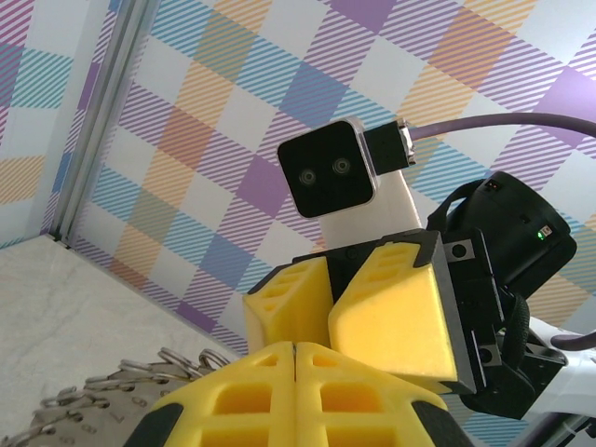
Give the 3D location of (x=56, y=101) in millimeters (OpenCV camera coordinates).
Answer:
(-387, -202, 592)

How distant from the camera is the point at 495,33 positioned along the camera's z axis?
536 millimetres

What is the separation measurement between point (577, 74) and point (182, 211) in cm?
69.0

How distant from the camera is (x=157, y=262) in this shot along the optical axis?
76.4 cm

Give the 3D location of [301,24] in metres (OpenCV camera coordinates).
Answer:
(0.014, -0.324, 0.588)

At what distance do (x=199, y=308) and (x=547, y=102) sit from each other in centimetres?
72.1

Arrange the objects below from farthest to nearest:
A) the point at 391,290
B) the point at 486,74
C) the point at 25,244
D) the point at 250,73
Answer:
the point at 25,244 > the point at 250,73 > the point at 486,74 > the point at 391,290

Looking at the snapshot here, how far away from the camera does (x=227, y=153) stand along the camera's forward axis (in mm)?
672

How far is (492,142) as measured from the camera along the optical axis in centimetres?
57.8

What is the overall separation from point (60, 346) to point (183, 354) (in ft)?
0.619

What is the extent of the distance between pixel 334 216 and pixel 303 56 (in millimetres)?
493

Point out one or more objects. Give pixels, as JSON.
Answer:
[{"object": "keyring", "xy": [121, 381]}]

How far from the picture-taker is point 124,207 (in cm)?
74.5

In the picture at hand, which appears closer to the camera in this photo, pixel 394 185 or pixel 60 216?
pixel 394 185

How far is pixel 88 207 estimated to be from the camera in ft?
2.497

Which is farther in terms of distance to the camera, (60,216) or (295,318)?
(60,216)

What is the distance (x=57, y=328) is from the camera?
1.814ft

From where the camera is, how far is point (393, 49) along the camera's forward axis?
0.570 metres
